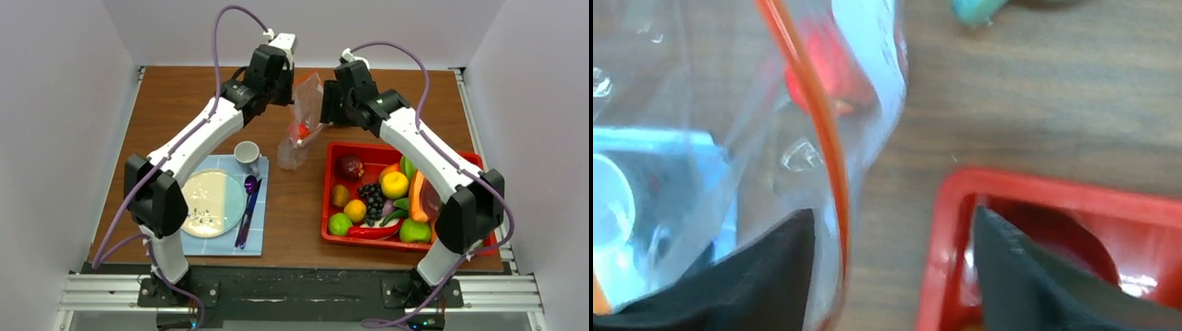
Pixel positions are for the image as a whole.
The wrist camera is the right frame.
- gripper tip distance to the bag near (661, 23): 13 inches
